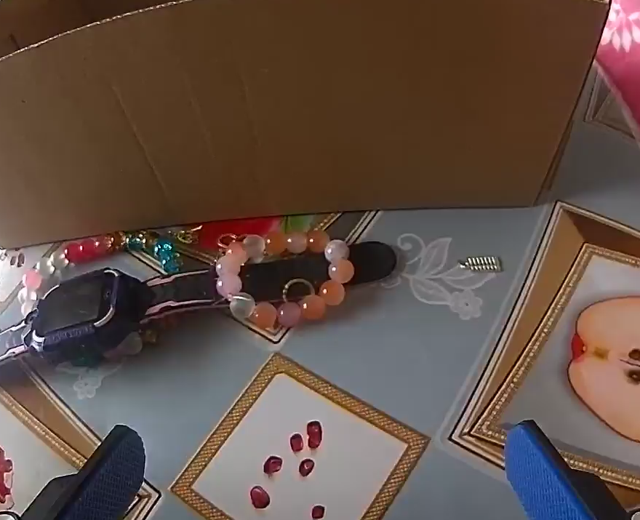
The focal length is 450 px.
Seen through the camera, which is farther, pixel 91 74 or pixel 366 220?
pixel 366 220

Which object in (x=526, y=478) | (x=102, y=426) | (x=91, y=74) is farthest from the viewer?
(x=102, y=426)

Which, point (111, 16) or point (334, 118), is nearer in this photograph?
point (334, 118)

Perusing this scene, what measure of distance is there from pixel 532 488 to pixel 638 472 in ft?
0.30

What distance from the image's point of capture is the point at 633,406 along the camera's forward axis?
0.14 metres

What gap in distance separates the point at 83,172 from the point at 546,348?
216 millimetres

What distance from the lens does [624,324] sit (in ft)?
0.54

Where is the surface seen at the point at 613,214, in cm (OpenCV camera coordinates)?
(15.4, -2.8, 20.0)

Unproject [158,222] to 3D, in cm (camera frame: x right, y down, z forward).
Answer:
(-8.0, -2.0, 21.4)

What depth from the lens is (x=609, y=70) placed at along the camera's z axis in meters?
0.25

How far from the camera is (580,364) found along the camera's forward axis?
159mm

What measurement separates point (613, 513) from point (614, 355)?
11.9 cm

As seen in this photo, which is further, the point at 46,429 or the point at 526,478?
the point at 46,429

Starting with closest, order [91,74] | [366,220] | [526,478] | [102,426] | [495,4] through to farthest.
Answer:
[526,478], [495,4], [91,74], [102,426], [366,220]

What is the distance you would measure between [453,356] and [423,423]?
3.0 centimetres

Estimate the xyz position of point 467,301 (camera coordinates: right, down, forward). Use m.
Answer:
(0.062, 0.017, 0.181)

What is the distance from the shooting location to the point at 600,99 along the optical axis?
249mm

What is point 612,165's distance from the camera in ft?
0.72

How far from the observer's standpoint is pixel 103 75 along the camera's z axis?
0.14 meters

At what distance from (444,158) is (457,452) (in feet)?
0.39

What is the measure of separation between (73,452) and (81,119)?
0.14 metres

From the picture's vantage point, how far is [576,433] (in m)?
0.14

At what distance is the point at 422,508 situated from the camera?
13.6 centimetres
